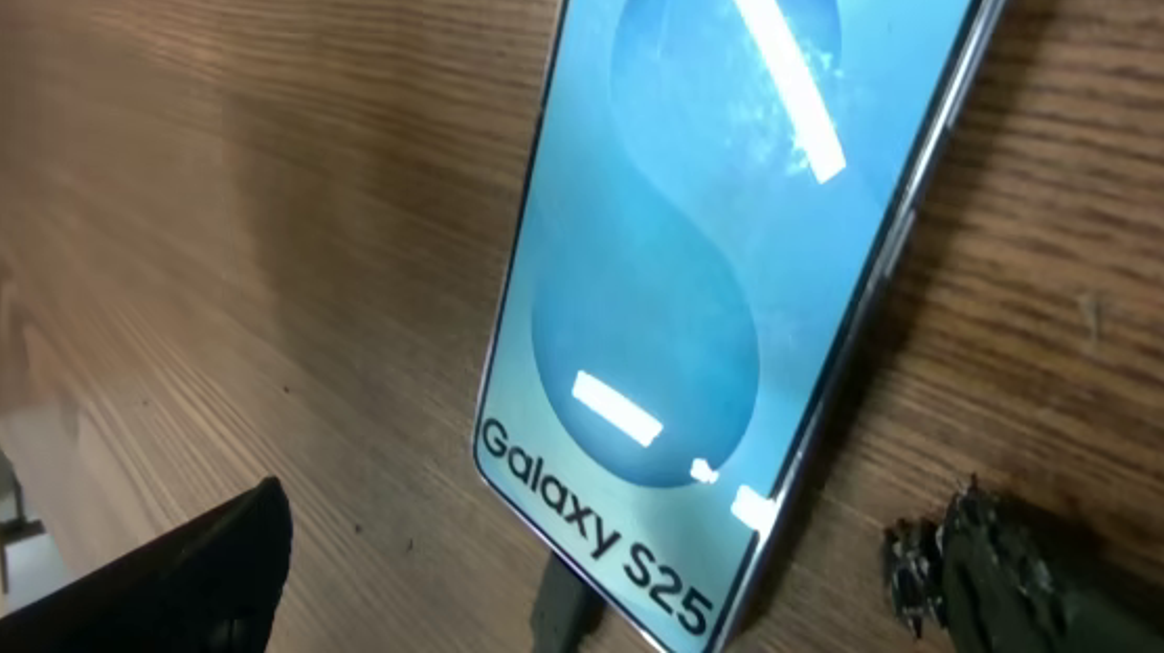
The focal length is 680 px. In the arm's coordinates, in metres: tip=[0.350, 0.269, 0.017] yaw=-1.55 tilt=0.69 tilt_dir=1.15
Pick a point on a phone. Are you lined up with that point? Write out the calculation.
Phone: pixel (779, 21)
Going straight down, the gripper lands at: (698, 467)
Offset right in the picture ≈ 0.011 m
Offset up in the picture ≈ 0.069 m
Picture right, in the arm's axes = (cos(yaw), sin(yaw)) = (cos(-1.55), sin(-1.55)) = (0.021, -1.000)
Picture up, in the arm's axes = (-sin(yaw), cos(yaw)) = (1.000, 0.021)
Move = offset right × picture right + offset up × picture up = 0.011 × (0.021, -1.000) + 0.069 × (1.000, 0.021) = (0.069, -0.010) m
Target = tip + move = (0.350, 0.269) + (0.069, -0.010) = (0.419, 0.259) m
Distance to move = √(0.069² + (-0.010)²) = 0.070 m
Lined up (within 0.02 m)? 0.070 ≥ 0.02, so no
